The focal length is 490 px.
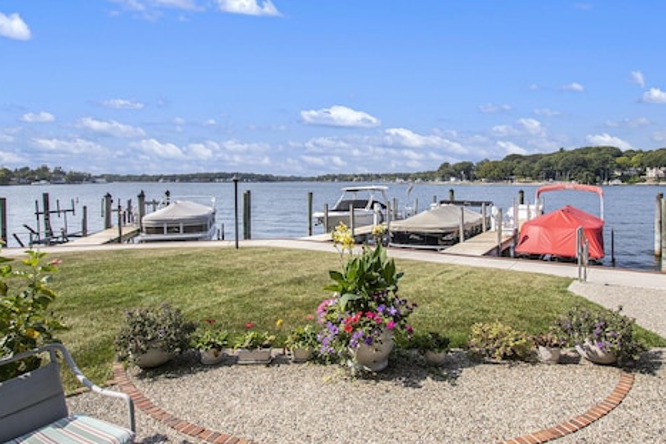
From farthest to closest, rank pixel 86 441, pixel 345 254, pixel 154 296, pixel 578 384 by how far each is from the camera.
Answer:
pixel 345 254, pixel 154 296, pixel 578 384, pixel 86 441

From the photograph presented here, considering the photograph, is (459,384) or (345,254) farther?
(345,254)

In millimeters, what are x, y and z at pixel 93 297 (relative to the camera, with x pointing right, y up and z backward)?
(-4109, -1284, -8894)

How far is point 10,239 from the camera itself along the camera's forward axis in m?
30.0

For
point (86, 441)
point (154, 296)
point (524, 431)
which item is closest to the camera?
point (86, 441)

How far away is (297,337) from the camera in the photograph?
5649mm

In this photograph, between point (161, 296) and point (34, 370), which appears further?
point (161, 296)

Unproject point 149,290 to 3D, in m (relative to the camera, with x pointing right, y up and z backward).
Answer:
(-3.40, -1.25, -9.51)

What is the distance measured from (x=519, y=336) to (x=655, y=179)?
86630mm

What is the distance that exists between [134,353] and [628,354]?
518cm

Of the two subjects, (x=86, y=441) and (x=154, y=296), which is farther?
(x=154, y=296)

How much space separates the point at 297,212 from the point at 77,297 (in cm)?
4306

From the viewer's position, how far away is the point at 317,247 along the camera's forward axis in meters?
15.0

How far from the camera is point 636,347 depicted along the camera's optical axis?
5.08m

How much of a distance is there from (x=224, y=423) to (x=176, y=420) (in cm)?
43

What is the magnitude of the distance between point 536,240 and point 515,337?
428 inches

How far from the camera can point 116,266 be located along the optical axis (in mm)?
12142

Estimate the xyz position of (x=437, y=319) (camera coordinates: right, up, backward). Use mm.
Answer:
(1545, -1418, -7198)

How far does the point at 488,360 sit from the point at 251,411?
2.62 meters

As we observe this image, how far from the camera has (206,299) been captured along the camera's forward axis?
8.76 m

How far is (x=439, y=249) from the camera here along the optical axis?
18.4m

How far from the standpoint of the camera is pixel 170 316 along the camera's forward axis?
559 cm

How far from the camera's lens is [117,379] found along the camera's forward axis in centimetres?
528
